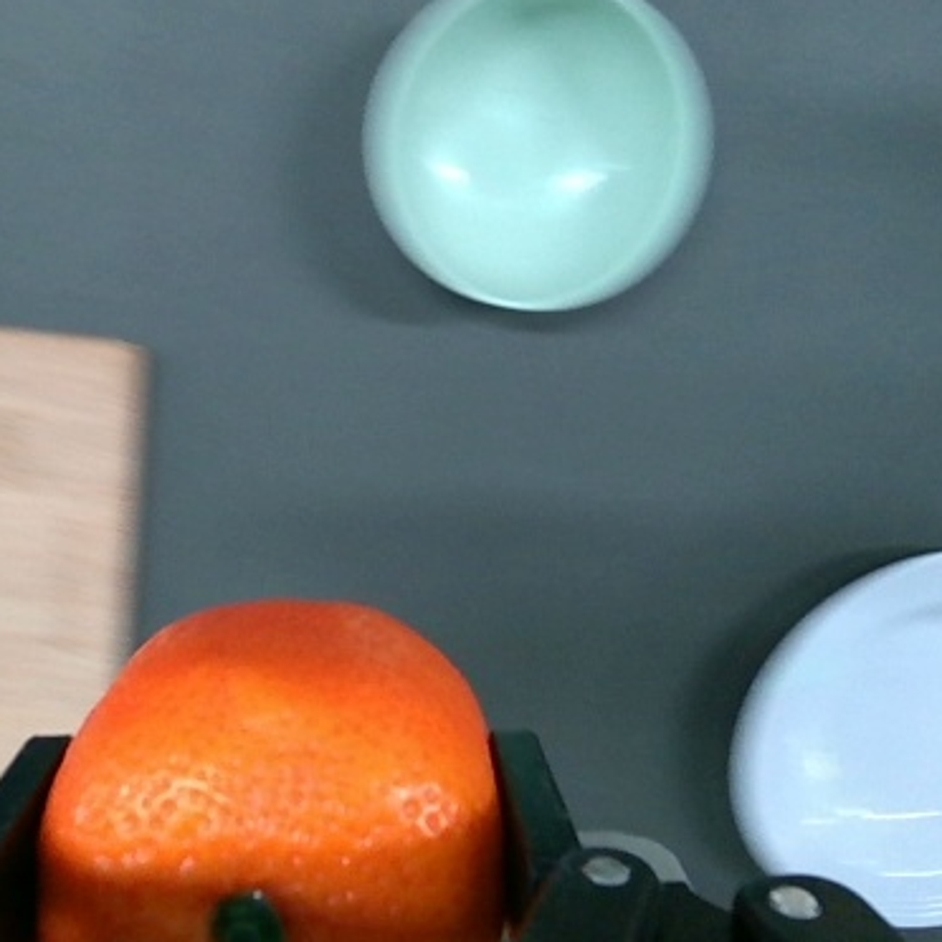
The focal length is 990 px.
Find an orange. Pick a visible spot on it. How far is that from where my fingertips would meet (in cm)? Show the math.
Where the fingertips would meet: at (285, 817), depth ≈ 16.4 cm
Orange: at (274, 826), depth ≈ 12.6 cm
Ahead = object depth - fingertip depth = 12.6 - 16.4 = -3.8 cm
Right of the fingertips ≈ 0.1 cm
Down from the fingertips ≈ -1.3 cm
Distance = sqrt(ahead^2 + right^2 + down^2) = sqrt((-3.8)^2 + 0.1^2 + (-1.3)^2) = 4.0 cm
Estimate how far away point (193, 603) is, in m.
0.495
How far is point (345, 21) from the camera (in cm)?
44.1
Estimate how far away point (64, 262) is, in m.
0.455
